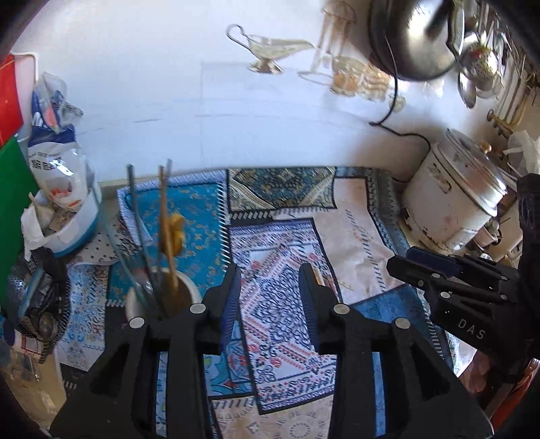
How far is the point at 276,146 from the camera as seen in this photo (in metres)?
0.39

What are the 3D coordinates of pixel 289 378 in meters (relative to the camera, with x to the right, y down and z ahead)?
(0.027, 0.234, 0.234)

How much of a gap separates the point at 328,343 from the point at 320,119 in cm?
37.9

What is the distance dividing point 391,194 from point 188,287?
50.0 cm

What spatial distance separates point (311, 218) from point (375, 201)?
0.618 ft

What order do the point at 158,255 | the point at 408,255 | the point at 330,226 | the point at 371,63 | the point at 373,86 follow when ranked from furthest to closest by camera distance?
the point at 330,226, the point at 373,86, the point at 371,63, the point at 158,255, the point at 408,255

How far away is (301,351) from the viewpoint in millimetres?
264

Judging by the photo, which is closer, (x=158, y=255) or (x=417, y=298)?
(x=158, y=255)

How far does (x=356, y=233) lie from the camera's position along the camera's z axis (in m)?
0.42

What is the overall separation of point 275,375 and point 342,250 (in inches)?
10.35

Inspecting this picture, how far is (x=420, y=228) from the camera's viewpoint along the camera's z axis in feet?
1.38

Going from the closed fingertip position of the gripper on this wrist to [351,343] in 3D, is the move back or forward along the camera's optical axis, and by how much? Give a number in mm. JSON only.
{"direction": "back", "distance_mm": 70}

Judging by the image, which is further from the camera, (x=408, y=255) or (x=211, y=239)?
(x=211, y=239)

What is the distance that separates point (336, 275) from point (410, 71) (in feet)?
1.30

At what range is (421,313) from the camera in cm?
30.4

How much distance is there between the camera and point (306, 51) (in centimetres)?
24.7

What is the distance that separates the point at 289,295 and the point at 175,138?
338mm

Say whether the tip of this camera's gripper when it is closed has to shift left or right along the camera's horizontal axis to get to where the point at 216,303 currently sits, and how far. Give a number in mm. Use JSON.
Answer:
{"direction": "left", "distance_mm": 24}

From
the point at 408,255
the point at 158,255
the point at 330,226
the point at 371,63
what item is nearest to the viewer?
the point at 408,255

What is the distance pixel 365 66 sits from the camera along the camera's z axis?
0.27 m

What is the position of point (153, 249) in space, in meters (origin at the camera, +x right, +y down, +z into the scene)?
(-0.211, 0.057, 0.327)

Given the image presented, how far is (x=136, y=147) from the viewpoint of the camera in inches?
12.50

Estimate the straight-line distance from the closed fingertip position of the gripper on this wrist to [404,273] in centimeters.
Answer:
10.6

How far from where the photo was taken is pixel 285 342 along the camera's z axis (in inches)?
10.68

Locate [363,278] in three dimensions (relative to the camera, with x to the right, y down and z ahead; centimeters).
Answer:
(17.9, 11.6, 36.0)

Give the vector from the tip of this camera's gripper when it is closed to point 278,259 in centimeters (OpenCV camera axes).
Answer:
(1.5, 3.8, 22.9)
